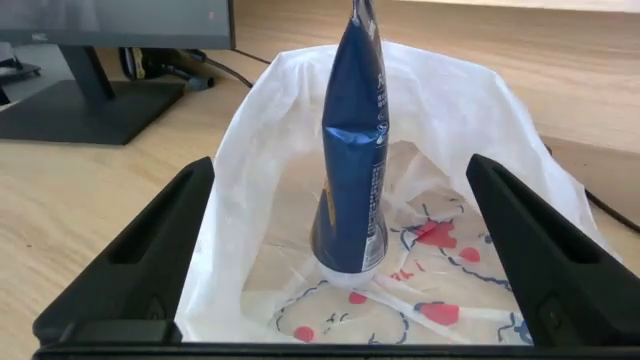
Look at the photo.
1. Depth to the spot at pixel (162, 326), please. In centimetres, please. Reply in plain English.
The range from the camera to the spot at pixel (162, 326) is 6.2 centimetres.
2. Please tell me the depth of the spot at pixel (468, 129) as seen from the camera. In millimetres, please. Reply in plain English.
Seen from the camera, the spot at pixel (468, 129) lies at a depth of 266 millimetres.
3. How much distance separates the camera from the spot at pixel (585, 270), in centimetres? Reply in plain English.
The depth of the spot at pixel (585, 270) is 7.3 centimetres.
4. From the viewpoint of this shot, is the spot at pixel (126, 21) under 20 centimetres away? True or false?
false
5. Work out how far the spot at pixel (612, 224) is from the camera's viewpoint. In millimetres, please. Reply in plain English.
Measured from the camera, the spot at pixel (612, 224) is 313 millimetres away.
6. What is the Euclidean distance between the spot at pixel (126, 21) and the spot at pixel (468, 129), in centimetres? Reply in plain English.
The 3D distance between the spot at pixel (126, 21) and the spot at pixel (468, 129) comes to 41.1 centimetres.
